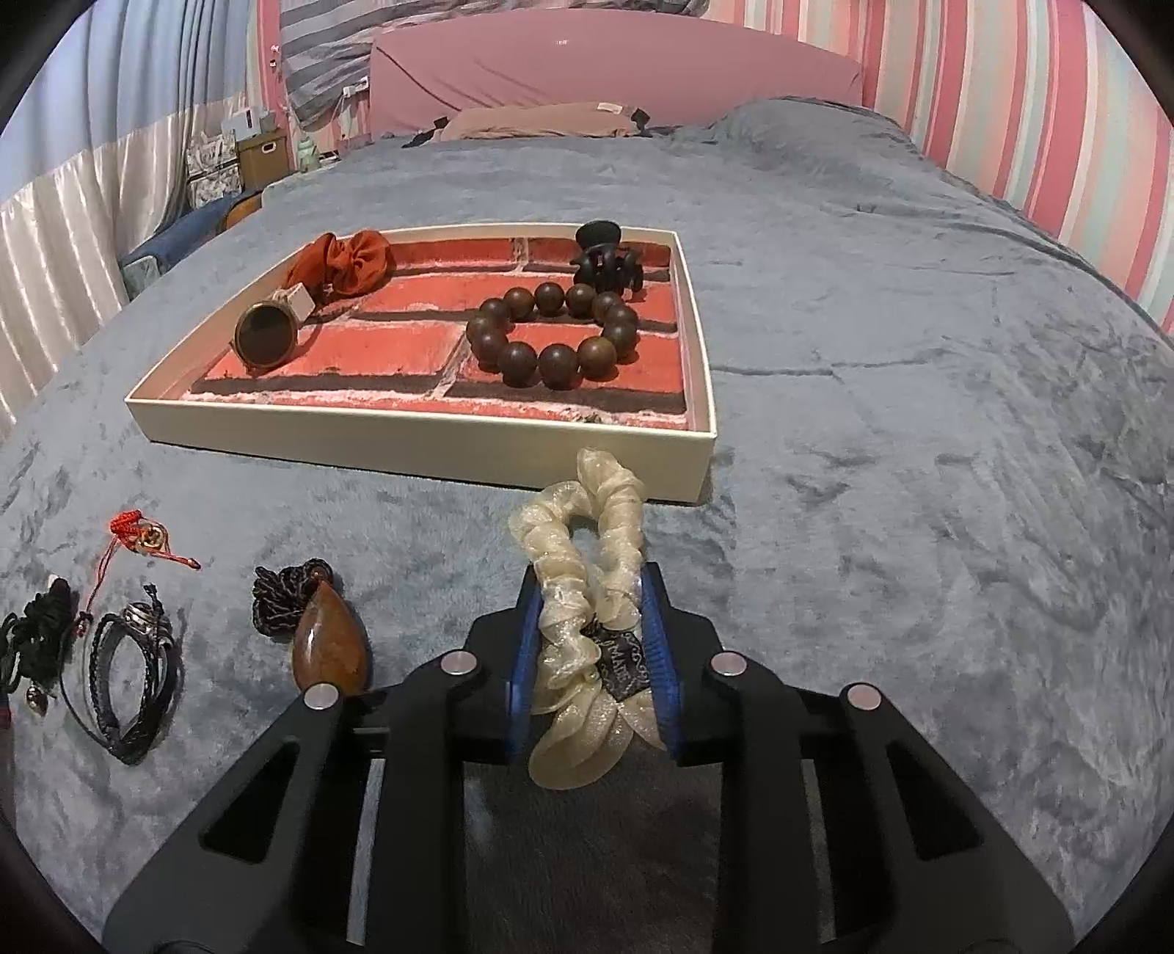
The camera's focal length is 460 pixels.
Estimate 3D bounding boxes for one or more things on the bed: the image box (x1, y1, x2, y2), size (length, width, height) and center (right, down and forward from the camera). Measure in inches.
1. black cord bundle: [252, 558, 335, 640], [1.3, 0.9, 0.6], [-3.8, 1.7, 4.9] in

